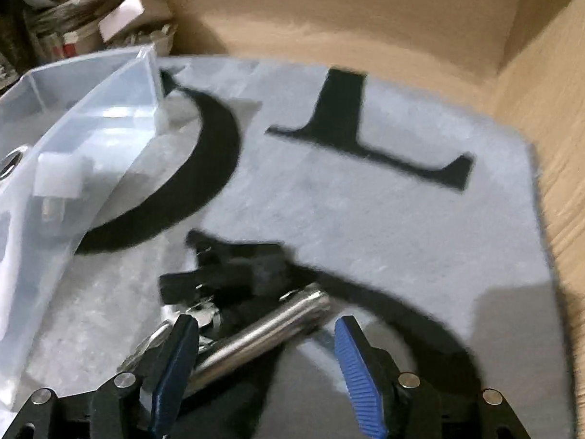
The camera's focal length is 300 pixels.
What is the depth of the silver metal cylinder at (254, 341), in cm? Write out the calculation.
Real size ≈ 1.3 cm
Edge pixels: (246, 328), (262, 354)
Apparent size = sqrt((262 - 246)^2 + (354 - 328)^2) = 31 px
Depth = focal length * real size / apparent size = 300 * 1.3 / 31 = 12.6 cm
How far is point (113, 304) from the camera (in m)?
0.14
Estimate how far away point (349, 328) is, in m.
0.10
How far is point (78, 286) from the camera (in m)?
0.15
